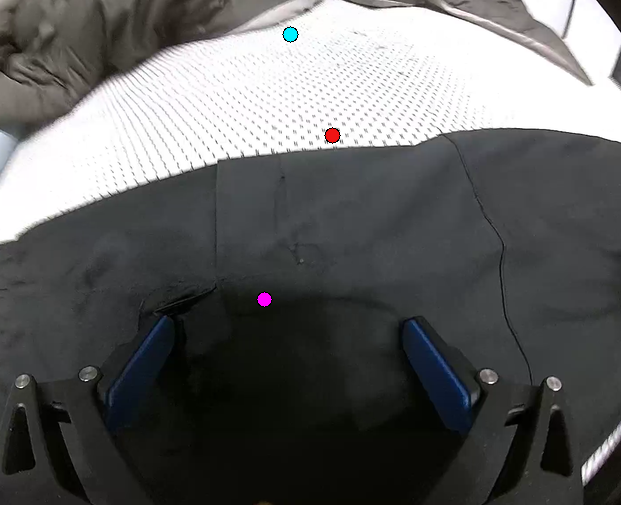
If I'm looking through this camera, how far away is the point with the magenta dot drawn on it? ~12.7cm
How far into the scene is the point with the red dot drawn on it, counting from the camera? ~19.9cm
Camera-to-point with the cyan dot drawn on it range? ~30.4cm
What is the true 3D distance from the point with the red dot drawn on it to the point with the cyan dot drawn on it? ~25.2cm
